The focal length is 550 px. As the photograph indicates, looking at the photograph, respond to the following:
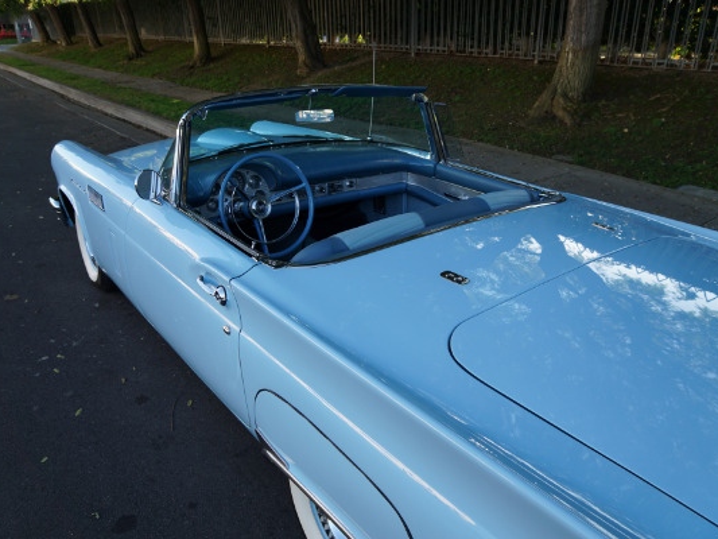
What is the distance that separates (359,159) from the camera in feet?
10.5

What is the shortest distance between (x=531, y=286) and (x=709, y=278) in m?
0.65

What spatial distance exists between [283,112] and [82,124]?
880 centimetres

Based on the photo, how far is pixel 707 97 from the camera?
789 centimetres

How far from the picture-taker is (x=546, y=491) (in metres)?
1.12

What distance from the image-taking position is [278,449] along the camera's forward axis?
1.91 m

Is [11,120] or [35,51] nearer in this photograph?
[11,120]

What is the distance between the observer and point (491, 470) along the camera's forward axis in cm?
118

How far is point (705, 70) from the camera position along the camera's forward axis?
884cm

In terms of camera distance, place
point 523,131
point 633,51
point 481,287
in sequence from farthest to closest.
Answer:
point 633,51 → point 523,131 → point 481,287

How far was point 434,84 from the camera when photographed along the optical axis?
11.0 m

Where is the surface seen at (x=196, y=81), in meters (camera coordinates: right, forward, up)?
(-4.27, 14.51, 4.93)

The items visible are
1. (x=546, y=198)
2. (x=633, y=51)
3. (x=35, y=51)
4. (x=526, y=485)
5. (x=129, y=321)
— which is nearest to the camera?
(x=526, y=485)

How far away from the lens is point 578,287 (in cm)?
181

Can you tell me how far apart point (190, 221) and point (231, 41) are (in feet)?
69.2

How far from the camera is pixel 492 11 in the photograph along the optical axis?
11.8 metres

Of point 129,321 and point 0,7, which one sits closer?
point 129,321

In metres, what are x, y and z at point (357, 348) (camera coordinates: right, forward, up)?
(0.00, 1.60, -0.23)

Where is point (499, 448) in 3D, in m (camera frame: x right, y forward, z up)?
(0.31, 1.24, -0.40)

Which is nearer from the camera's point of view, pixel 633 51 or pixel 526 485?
pixel 526 485

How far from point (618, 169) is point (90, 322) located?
5.88 meters

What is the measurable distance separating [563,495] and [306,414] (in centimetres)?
82

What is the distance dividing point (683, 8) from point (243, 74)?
33.3ft
